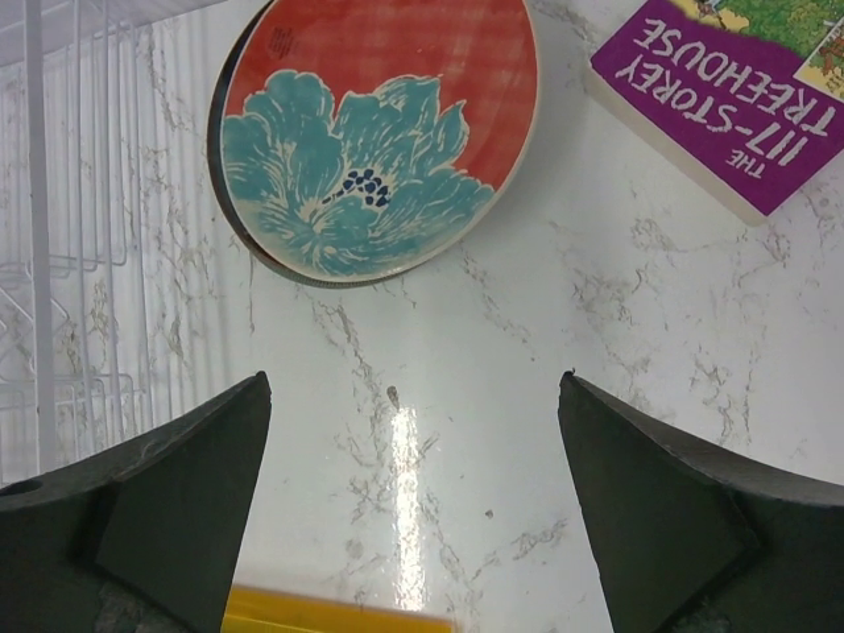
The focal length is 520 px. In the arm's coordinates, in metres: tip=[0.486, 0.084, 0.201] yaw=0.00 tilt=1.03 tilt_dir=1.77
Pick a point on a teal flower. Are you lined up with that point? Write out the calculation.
Teal flower: pixel (352, 191)
Spot straight below the gripper: (507, 387)
Offset right in the image ≈ -0.089 m
Offset up in the image ≈ 0.123 m
Image right, in the arm's axes = (cos(yaw), sin(yaw)) = (cos(0.00), sin(0.00)) = (1.000, 0.000)
Image up, in the arm's axes = (-sin(yaw), cos(yaw)) = (0.000, 1.000)
Move = offset right × image right + offset up × image up = -0.089 × (1.000, 0.000) + 0.123 × (0.000, 1.000) = (-0.089, 0.123) m
Goal = tip + move = (0.486, 0.084) + (-0.089, 0.123) = (0.397, 0.207) m
Length of the move = √((-0.089)² + 0.123²) = 0.152 m
Lined up (within 0.02 m)? 0.152 ≥ 0.02, so no
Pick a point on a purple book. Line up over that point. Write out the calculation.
Purple book: pixel (728, 85)
Spot straight below the gripper: (507, 387)
Offset right in the image ≈ 0.127 m
Offset up in the image ≈ 0.159 m
Image right, in the arm's axes = (cos(yaw), sin(yaw)) = (cos(0.00), sin(0.00)) = (1.000, 0.000)
Image up, in the arm's axes = (-sin(yaw), cos(yaw)) = (0.000, 1.000)
Move = offset right × image right + offset up × image up = 0.127 × (1.000, 0.000) + 0.159 × (0.000, 1.000) = (0.127, 0.159) m
Goal = tip + move = (0.486, 0.084) + (0.127, 0.159) = (0.613, 0.243) m
Length of the move = √(0.127² + 0.159²) = 0.203 m
Already lined up (within 0.02 m)? 0.203 ≥ 0.02, so no
